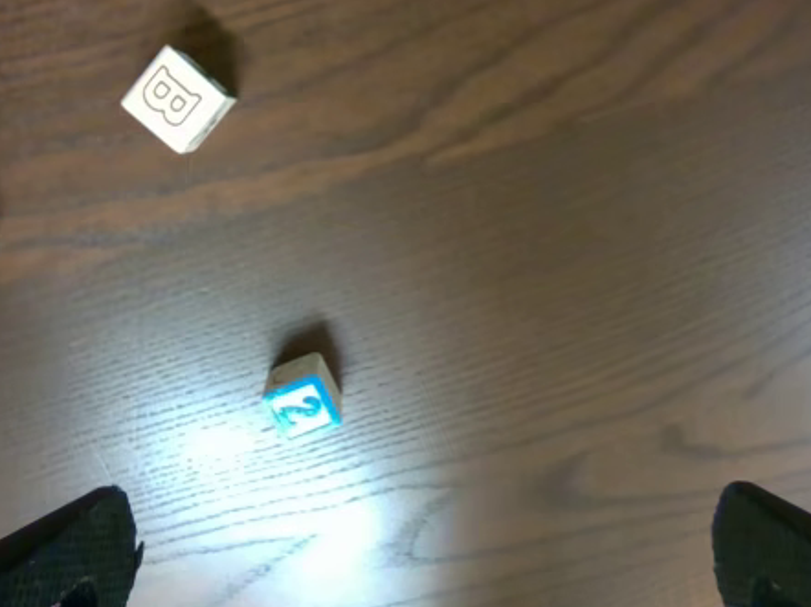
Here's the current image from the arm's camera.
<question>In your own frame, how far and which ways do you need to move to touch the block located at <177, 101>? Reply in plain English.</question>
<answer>Travel 9.6 cm to the left, 5.0 cm up and 17.8 cm forward.</answer>
